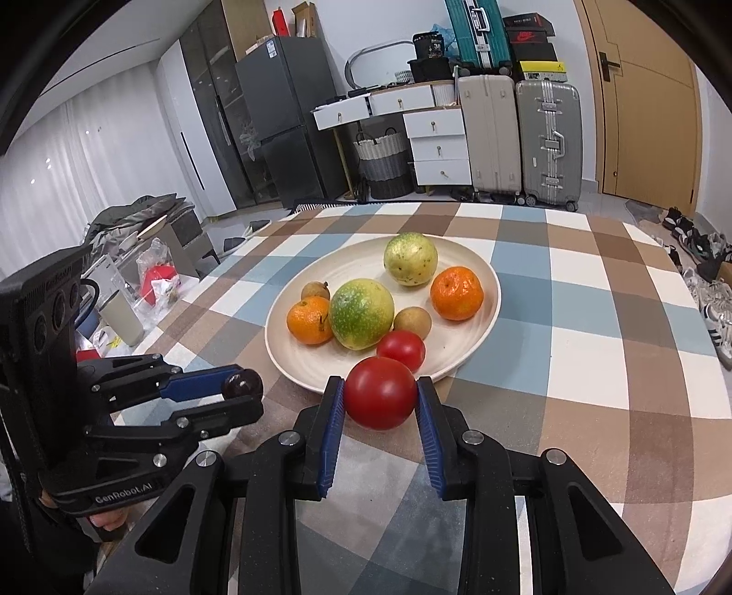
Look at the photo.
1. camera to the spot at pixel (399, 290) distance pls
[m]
0.287
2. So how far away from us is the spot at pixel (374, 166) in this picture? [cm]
183.7
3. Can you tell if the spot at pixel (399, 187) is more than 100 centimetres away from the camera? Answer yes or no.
yes
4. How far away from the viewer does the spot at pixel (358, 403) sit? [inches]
4.3
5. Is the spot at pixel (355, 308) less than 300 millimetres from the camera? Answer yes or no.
yes
